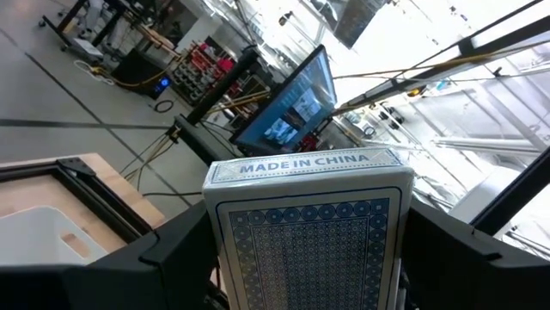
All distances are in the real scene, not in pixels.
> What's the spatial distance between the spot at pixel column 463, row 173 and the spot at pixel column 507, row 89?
around 167.2 centimetres
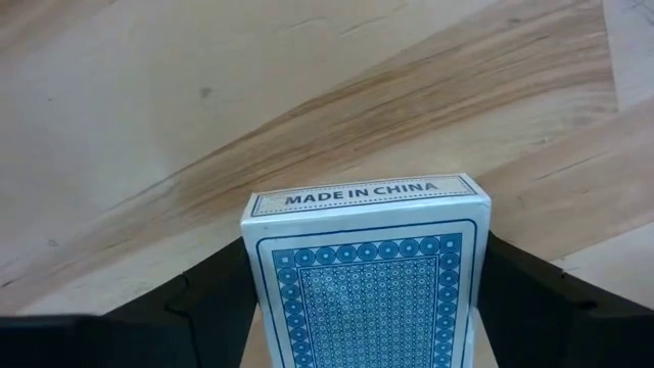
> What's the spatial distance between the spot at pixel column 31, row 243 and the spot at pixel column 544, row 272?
around 15.1 centimetres
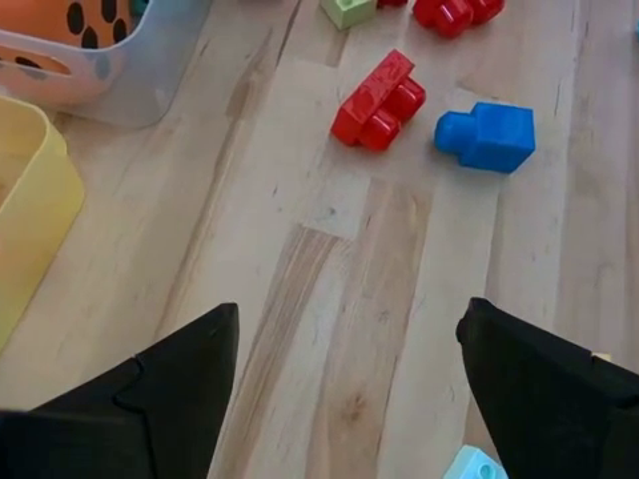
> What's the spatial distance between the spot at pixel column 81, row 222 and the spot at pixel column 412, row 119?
around 23.3 centimetres
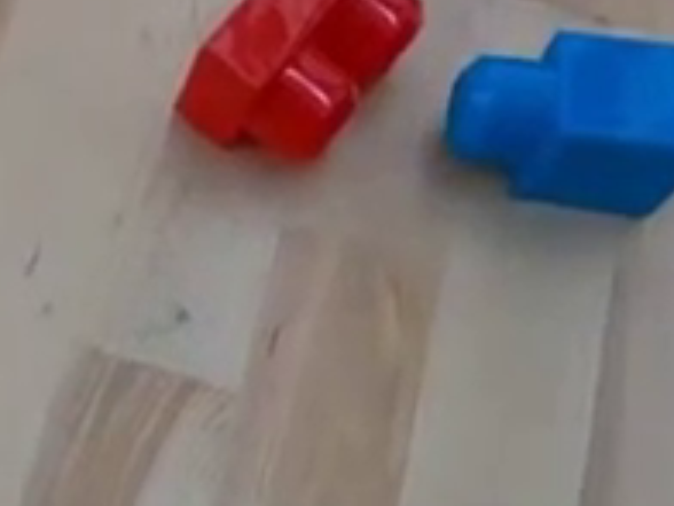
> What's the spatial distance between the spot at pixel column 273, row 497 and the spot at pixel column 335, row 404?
around 2.9 centimetres
